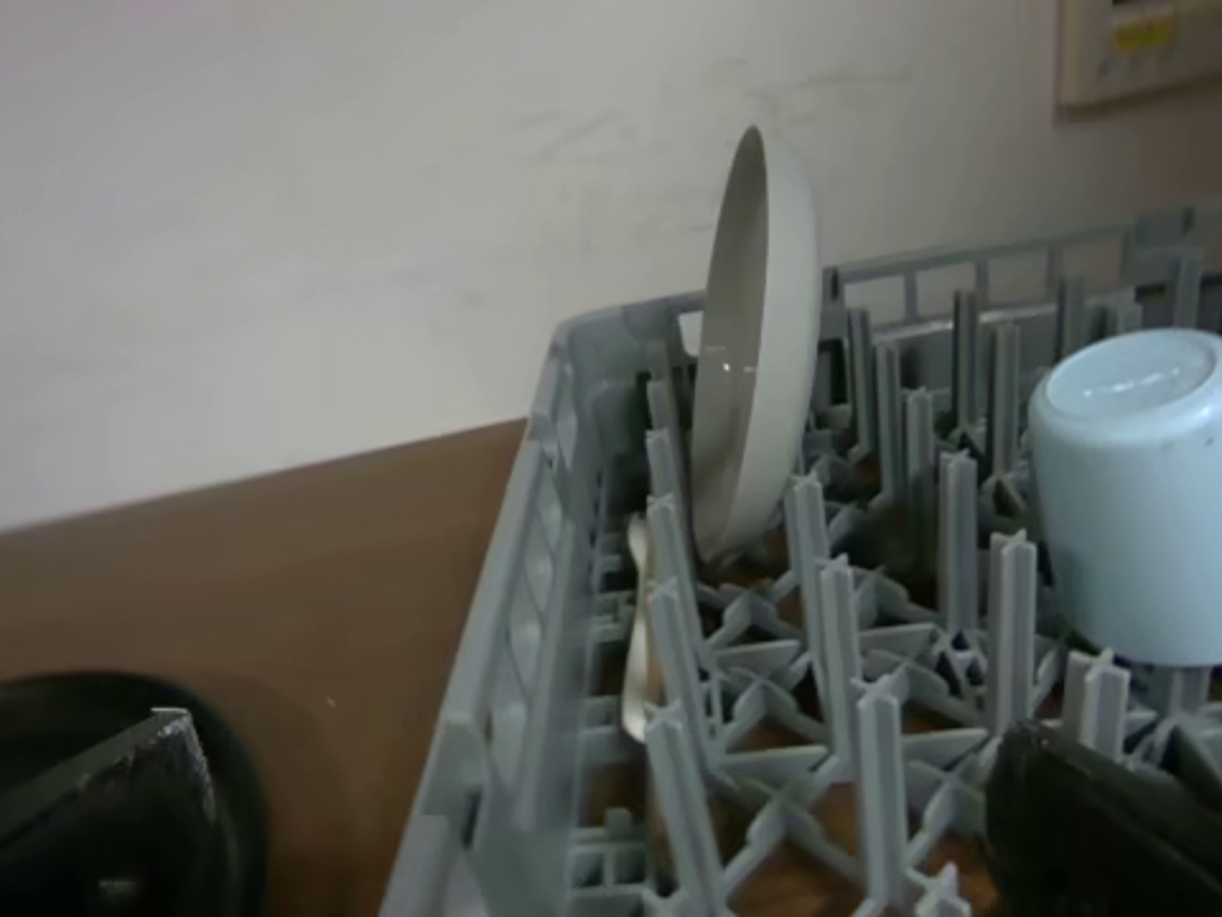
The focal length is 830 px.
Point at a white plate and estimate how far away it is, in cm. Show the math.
Location: (765, 217)
Edge pixels: (735, 549), (780, 146)
Apparent size = √((780 - 735)² + (549 - 146)²) = 406 px
Actual size ≈ 15.1 cm
Depth = focal length × actual size / apparent size = 830 × 15.1 / 406 = 30.9 cm
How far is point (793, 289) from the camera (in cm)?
27.8
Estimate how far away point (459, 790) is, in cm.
20.6
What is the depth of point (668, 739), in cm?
21.2
